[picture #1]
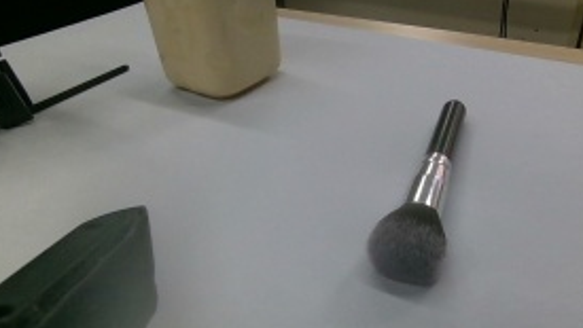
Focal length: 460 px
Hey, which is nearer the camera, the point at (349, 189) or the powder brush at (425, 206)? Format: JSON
{"estimate": "powder brush at (425, 206)"}
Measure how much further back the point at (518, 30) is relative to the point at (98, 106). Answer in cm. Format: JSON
{"estimate_cm": 98.0}
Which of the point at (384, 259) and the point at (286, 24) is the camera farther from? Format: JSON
{"estimate": "point at (286, 24)"}
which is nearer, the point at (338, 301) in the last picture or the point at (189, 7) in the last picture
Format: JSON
{"estimate": "point at (338, 301) in the last picture"}
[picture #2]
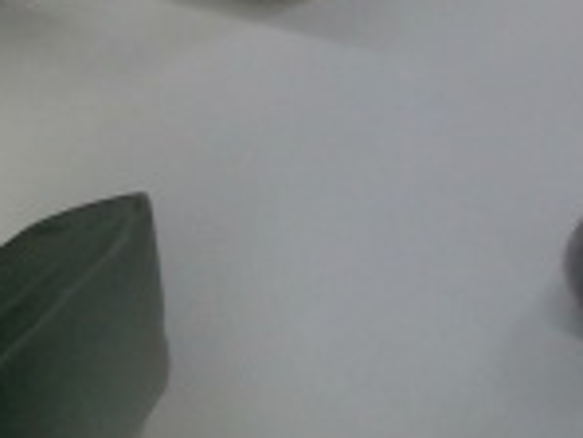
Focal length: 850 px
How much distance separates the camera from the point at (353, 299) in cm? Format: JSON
{"estimate_cm": 22.4}
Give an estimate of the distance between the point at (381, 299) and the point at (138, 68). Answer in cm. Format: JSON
{"estimate_cm": 17.0}
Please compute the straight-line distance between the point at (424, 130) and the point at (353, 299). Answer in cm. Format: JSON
{"estimate_cm": 7.6}
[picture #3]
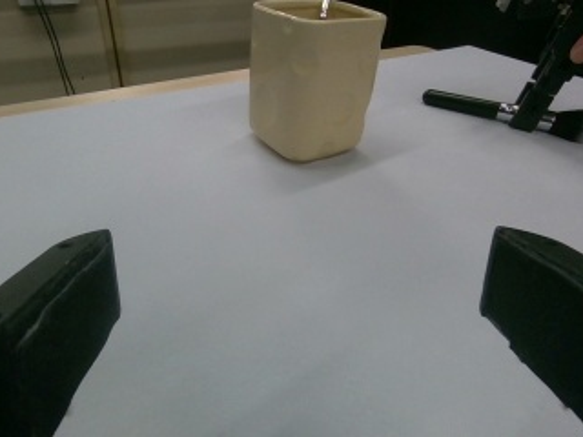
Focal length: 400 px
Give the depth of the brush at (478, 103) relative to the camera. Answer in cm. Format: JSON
{"estimate_cm": 43.9}
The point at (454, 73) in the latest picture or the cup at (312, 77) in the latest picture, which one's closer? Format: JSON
{"estimate": "cup at (312, 77) in the latest picture"}
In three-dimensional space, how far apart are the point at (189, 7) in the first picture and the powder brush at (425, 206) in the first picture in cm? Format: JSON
{"estimate_cm": 22.6}
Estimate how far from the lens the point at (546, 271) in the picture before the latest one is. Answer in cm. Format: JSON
{"estimate_cm": 21.4}
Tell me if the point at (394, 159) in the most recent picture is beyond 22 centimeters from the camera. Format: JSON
{"estimate": true}
